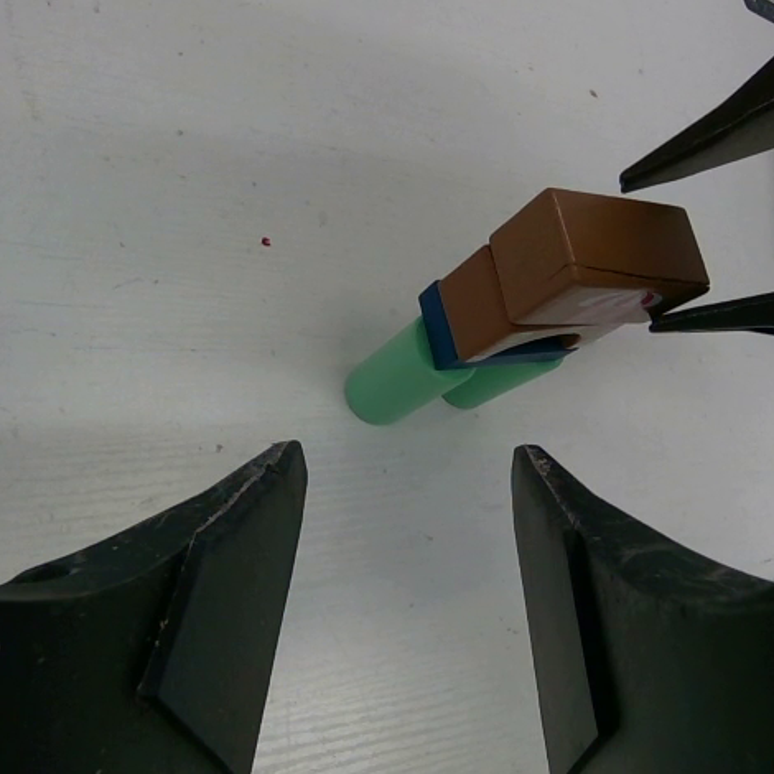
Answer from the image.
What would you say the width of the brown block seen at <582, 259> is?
4.0 cm.
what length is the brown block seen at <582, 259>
6.5 cm.
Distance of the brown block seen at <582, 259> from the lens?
17.2 cm.
